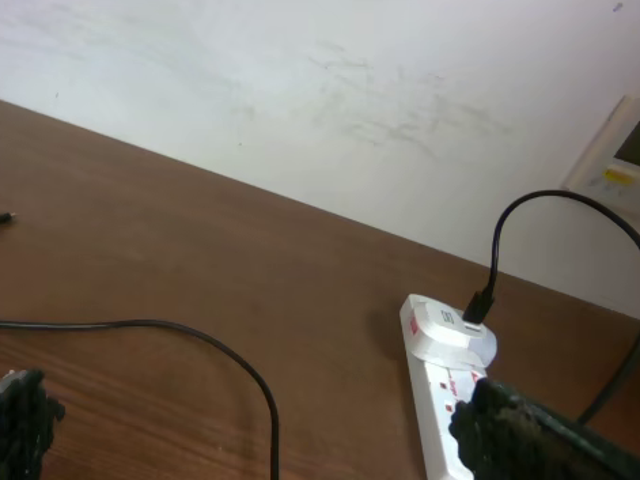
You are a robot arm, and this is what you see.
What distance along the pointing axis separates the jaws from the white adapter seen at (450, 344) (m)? Estimated 0.212 meters.
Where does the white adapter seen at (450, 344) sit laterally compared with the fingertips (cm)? Probably 15.0 centimeters to the right.
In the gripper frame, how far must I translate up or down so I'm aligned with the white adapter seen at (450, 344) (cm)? Move the gripper 15.5 centimeters down.
